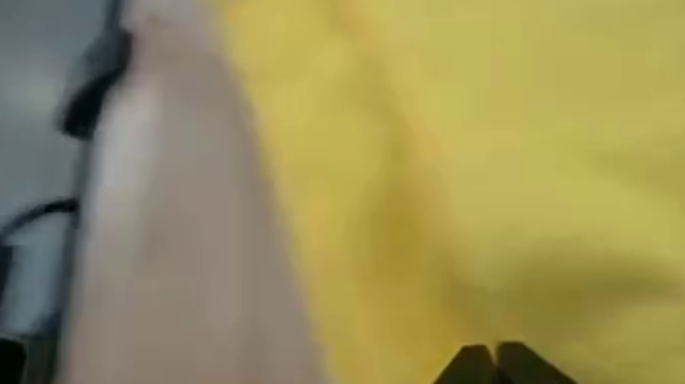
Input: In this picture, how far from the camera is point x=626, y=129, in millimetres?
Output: 123 millimetres.
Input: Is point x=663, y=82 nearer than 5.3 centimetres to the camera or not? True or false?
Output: False.
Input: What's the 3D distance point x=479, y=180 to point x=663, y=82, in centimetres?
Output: 4.0 centimetres.
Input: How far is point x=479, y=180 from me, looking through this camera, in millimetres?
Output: 138 millimetres.
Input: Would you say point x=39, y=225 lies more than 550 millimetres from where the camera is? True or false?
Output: False.
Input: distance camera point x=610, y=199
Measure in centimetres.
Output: 11.8 centimetres.
